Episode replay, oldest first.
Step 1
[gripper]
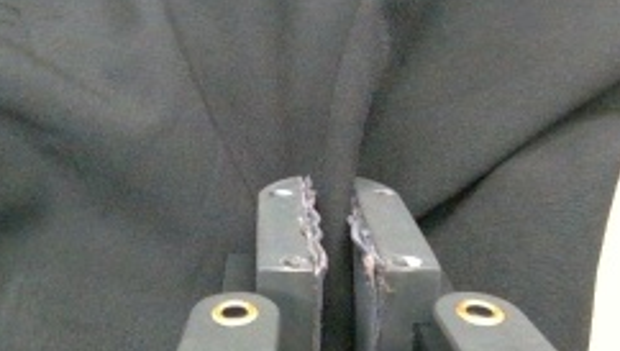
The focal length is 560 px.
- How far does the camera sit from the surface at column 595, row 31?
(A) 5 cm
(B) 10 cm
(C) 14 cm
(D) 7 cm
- (C) 14 cm
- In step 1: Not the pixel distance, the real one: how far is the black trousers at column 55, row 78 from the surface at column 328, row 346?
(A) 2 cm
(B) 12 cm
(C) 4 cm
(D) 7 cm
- (B) 12 cm
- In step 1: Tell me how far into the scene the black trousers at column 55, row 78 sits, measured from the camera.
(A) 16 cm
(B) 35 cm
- (A) 16 cm
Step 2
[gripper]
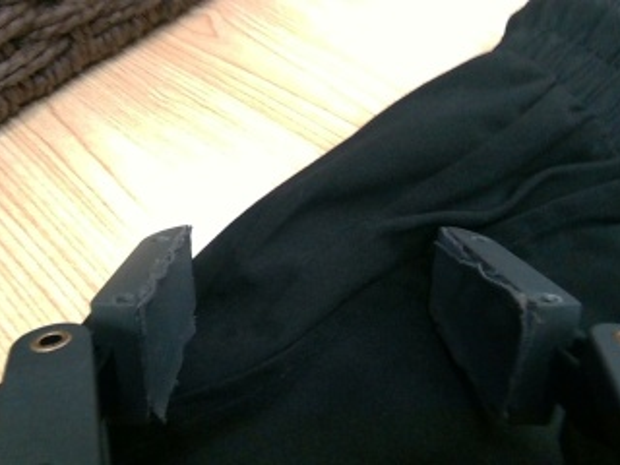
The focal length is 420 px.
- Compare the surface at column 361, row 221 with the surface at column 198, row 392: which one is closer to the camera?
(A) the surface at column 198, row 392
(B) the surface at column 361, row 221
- (A) the surface at column 198, row 392
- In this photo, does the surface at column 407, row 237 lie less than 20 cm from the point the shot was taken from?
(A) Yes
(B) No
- (A) Yes
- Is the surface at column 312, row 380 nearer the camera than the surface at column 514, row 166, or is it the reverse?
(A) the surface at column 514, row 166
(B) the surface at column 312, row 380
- (B) the surface at column 312, row 380
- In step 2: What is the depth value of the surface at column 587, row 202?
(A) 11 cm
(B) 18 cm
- (A) 11 cm
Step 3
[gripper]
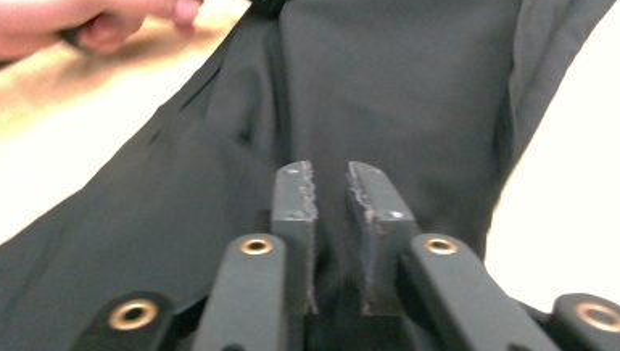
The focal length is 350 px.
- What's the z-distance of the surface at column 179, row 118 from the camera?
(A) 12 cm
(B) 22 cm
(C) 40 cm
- (B) 22 cm
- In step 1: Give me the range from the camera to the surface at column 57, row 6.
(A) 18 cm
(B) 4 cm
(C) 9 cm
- (A) 18 cm
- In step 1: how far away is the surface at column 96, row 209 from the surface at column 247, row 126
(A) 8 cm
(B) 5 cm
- (B) 5 cm
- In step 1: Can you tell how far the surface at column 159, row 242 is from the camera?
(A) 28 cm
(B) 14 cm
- (B) 14 cm
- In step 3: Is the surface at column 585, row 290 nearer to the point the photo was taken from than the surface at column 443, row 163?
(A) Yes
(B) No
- (A) Yes
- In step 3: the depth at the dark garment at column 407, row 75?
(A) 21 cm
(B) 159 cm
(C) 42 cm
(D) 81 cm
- (A) 21 cm
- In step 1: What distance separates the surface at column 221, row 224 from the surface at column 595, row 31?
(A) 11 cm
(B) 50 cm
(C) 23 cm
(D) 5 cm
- (A) 11 cm
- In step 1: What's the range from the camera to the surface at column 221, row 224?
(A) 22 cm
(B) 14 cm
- (B) 14 cm
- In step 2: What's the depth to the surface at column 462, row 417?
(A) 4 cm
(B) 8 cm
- (B) 8 cm
